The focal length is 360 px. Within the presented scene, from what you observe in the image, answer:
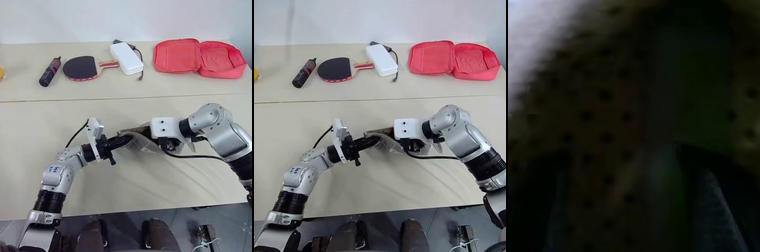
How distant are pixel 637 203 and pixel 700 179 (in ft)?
0.073

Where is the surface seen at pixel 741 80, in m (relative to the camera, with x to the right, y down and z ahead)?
(0.027, -0.011, 0.093)

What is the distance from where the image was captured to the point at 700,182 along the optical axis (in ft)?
0.260

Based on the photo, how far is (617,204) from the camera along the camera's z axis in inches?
3.75

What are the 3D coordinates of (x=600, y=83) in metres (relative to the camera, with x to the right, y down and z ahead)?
(-0.009, -0.011, 0.097)

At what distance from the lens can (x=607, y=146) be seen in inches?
3.82

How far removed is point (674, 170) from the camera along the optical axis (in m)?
0.093

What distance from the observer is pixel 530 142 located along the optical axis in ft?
0.244

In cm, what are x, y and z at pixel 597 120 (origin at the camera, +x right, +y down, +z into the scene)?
(-1.0, -0.2, 9.6)

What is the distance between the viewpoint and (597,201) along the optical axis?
0.095 metres

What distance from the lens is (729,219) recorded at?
6.8 centimetres

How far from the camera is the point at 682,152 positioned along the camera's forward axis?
3.48 inches

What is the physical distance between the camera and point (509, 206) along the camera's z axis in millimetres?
67
